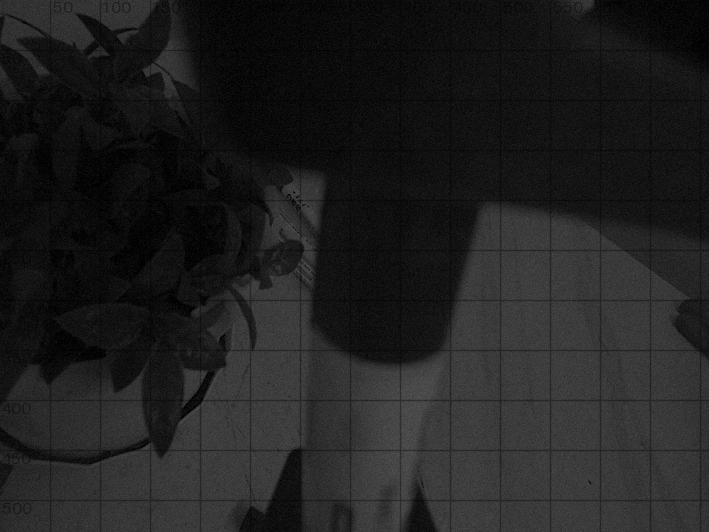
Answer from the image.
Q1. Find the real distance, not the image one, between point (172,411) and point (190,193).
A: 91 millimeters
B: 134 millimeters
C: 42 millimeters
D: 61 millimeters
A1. A

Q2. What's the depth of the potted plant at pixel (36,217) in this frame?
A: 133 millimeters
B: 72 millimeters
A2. A

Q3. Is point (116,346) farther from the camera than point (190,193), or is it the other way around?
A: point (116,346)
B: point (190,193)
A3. B

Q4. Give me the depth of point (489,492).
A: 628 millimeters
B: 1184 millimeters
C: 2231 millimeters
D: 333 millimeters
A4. D

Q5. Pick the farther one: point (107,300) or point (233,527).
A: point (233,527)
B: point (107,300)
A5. A

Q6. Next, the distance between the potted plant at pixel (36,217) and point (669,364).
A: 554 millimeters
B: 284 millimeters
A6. A

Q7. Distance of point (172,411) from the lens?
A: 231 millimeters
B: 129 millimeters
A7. B

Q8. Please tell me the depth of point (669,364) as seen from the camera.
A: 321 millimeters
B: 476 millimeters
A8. B

